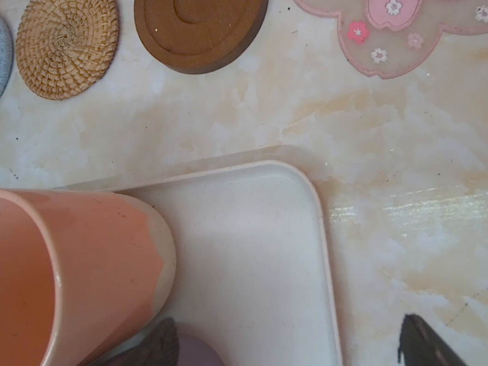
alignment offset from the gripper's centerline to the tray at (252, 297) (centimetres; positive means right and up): [-2.3, -7.5]
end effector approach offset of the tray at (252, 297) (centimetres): 8.1
